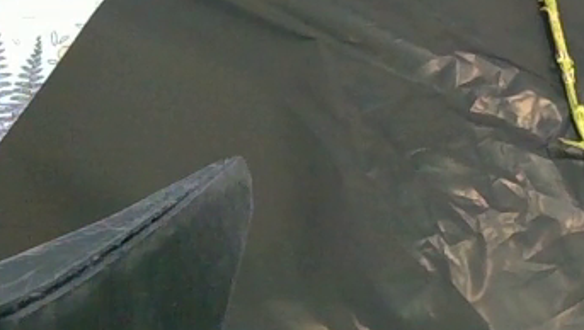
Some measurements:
Query: how far away is point (336, 249) from the camera in this shot
Round it.
Result: 14 inches
Query: What's the z-distance of point (167, 145) from the camera? Round it.
Result: 14 inches
Query: Please report the distance between the lens and point (7, 128). Round it.
Result: 15 inches
Query: What's the distance between point (314, 65) and point (484, 313)? Round it.
Result: 6 inches
